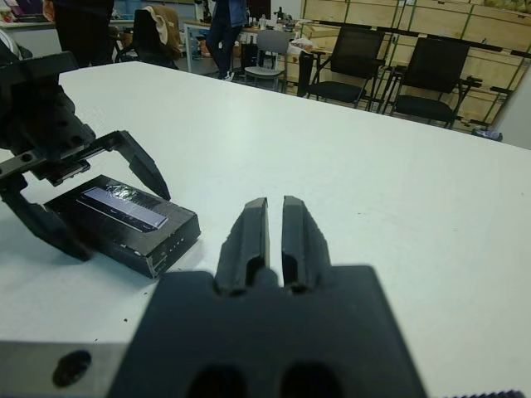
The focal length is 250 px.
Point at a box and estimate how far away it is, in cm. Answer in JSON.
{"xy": [158, 240], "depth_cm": 18.3}
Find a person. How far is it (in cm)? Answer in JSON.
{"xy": [228, 25], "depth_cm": 311.4}
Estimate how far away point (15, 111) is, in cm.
17.3
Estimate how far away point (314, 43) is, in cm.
287.1
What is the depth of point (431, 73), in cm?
217.2
